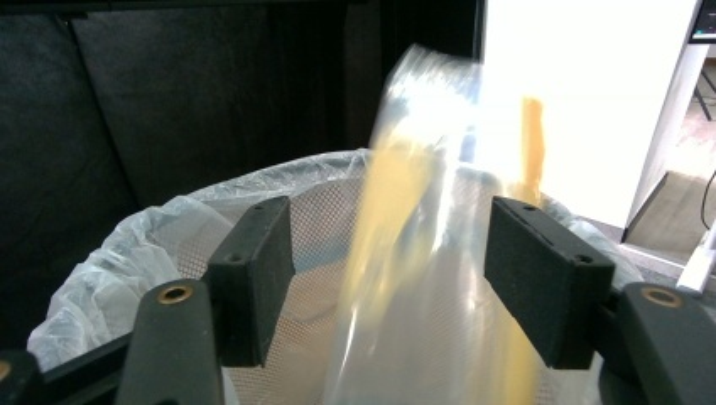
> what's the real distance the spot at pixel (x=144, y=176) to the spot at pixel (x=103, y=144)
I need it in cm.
14.1cm.
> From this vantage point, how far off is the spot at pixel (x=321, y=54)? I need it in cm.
138.3cm.
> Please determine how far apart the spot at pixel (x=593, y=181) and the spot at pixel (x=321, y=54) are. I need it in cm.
129.7cm.
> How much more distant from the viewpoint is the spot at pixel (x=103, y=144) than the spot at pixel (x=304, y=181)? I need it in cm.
76.9cm.
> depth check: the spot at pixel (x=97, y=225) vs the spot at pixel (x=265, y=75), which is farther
The spot at pixel (x=265, y=75).
